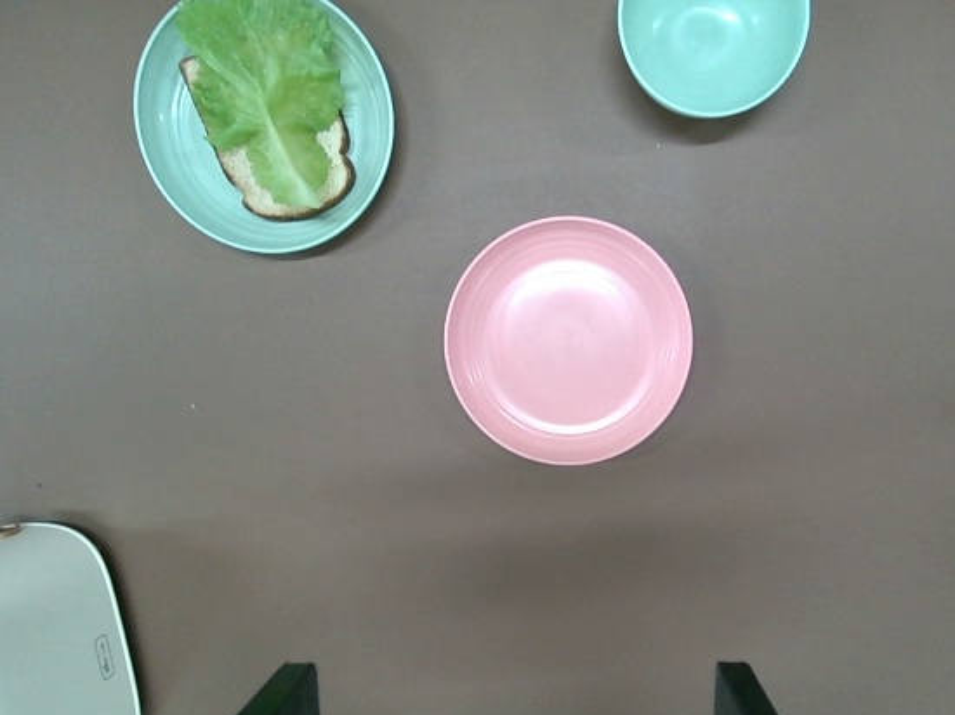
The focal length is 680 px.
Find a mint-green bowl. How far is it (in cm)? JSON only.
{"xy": [707, 59], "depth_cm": 51.5}
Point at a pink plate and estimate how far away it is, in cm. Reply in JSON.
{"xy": [568, 320], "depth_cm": 55.5}
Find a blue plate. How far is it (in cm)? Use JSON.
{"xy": [183, 165], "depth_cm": 52.9}
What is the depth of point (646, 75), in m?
0.502
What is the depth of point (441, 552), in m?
0.593
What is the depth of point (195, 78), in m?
0.510
